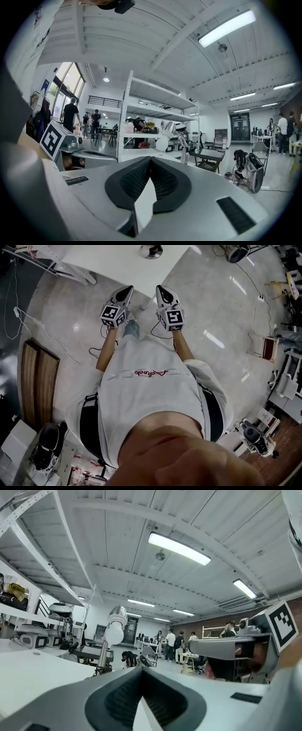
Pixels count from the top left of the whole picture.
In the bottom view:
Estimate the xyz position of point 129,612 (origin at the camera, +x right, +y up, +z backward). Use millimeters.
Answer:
(-1059, -79, -4920)

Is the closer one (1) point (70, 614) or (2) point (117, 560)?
(1) point (70, 614)

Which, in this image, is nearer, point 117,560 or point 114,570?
point 117,560

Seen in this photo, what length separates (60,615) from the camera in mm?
978

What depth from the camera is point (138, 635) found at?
16.598 ft

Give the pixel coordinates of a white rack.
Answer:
[0, 527]

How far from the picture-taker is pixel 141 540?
5.931ft

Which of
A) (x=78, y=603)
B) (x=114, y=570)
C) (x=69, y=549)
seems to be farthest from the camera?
(x=114, y=570)

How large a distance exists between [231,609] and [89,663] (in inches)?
209.22

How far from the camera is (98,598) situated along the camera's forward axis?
4.768m

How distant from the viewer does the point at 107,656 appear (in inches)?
54.20

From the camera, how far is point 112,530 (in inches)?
62.00

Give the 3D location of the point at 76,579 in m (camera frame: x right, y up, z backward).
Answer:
(-1.325, 0.593, -1.491)

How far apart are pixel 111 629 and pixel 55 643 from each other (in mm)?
1528

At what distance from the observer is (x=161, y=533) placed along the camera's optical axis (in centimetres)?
160.5

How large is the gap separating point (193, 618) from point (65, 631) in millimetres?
5214

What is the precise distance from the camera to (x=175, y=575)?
2821mm

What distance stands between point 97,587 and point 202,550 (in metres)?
3.770
